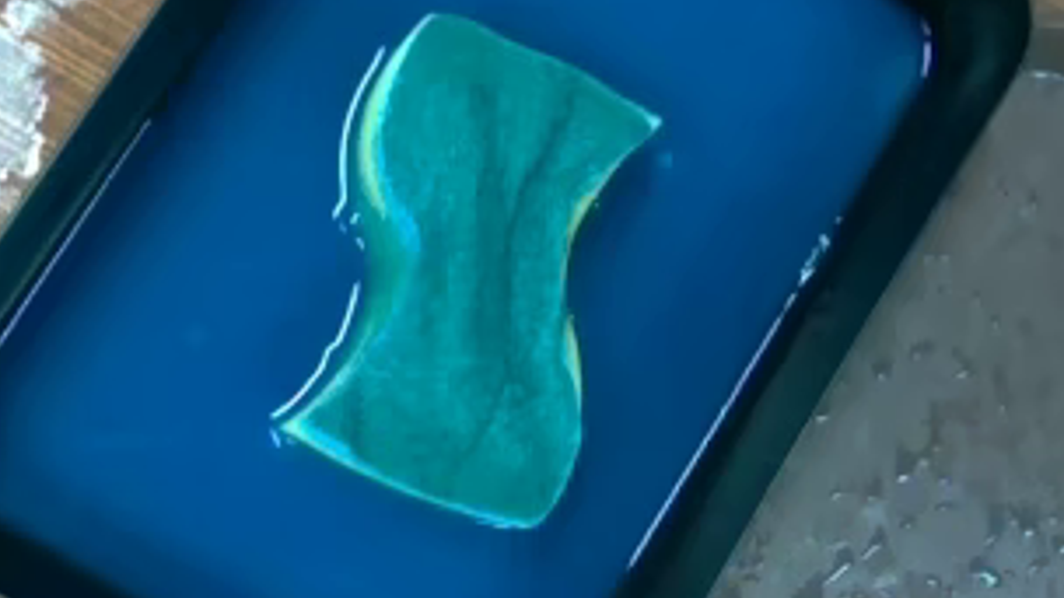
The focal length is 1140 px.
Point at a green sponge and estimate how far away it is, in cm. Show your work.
Position in the image: (498, 134)
Opposite edges: (415, 495), (522, 46)
Span in the image = sqrt((522 - 415)^2 + (495 - 46)^2) = 462 px
True span ≈ 11.2 cm
Depth = focal length * true span / span in the image = 1140 * 11.2 / 462 = 27.6 cm
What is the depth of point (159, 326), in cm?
28.8
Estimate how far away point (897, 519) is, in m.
0.33
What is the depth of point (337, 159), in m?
0.30
